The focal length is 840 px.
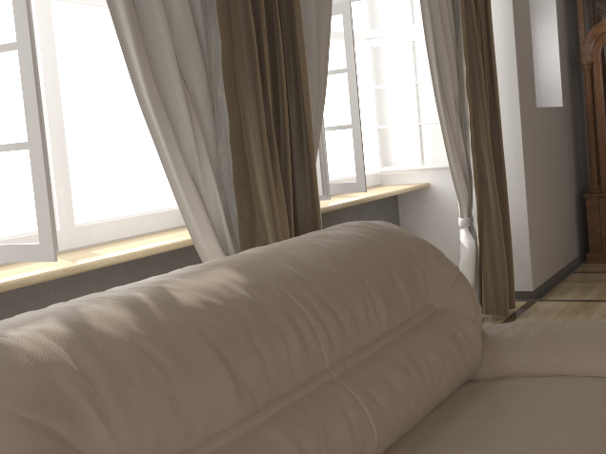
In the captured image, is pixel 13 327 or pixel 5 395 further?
pixel 13 327

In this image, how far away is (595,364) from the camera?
7.23 ft

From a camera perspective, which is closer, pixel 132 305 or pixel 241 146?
pixel 132 305

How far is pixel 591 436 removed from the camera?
1.76 metres

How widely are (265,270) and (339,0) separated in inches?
102

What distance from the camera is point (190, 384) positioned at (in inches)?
56.0

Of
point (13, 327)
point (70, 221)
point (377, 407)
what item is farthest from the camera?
point (70, 221)

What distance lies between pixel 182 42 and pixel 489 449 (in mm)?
1564

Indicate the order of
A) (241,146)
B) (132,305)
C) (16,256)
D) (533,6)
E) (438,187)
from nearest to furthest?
(132,305), (16,256), (241,146), (438,187), (533,6)

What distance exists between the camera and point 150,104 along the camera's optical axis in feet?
8.21

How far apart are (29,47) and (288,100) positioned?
101 cm

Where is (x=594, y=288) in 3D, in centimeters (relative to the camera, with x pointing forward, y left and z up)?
(557, -195, -42)

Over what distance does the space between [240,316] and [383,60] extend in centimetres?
432

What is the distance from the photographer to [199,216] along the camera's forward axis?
2.69 meters

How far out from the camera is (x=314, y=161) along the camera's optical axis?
309 centimetres

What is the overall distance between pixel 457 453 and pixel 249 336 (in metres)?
0.52

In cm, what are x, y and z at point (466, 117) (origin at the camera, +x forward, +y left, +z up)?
(496, -97, 65)

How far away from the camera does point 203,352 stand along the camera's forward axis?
149 centimetres

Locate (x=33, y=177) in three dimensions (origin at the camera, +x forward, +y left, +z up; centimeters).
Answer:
(236, 73, 14)

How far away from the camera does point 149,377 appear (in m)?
1.37

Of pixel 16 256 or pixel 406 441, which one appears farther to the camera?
pixel 16 256

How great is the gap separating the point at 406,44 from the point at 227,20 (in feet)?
10.1

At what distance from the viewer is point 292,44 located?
3.04 m
